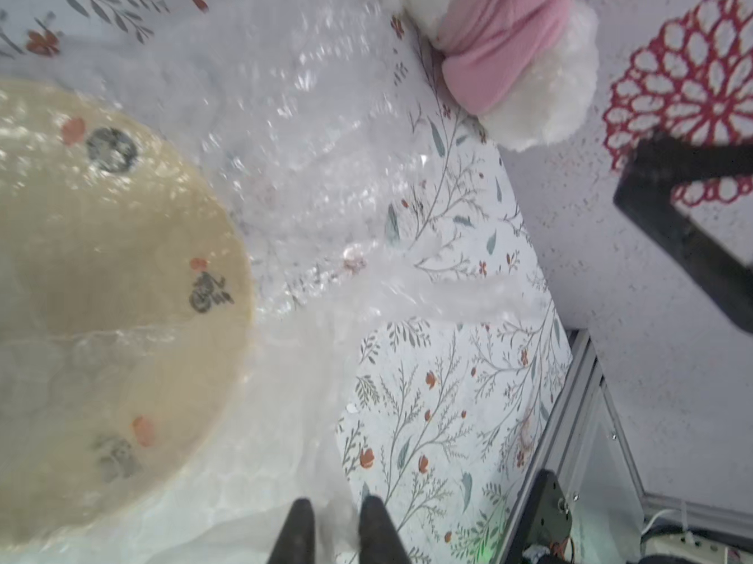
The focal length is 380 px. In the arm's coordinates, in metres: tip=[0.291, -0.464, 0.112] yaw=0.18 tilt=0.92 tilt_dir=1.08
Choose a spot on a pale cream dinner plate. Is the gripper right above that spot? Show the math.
Pale cream dinner plate: at (64, 297)
Going straight down, the gripper lands at: (208, 460)
Gap right in the image ≈ -0.059 m
Gap up in the image ≈ 0.062 m
Image right, in the arm's axes = (cos(yaw), sin(yaw)) = (cos(0.18), sin(0.18)) = (0.984, 0.179)
Image up, in the arm's axes = (-sin(yaw), cos(yaw)) = (-0.179, 0.984)
Move = gap right × image right + gap up × image up = -0.059 × (0.984, 0.179) + 0.062 × (-0.179, 0.984) = (-0.069, 0.050) m
Target = tip + move = (0.291, -0.464) + (-0.069, 0.050) = (0.222, -0.414) m
Distance to move = √((-0.069)² + 0.050²) = 0.085 m
Lined up (within 0.02 m)? 0.085 ≥ 0.02, so no
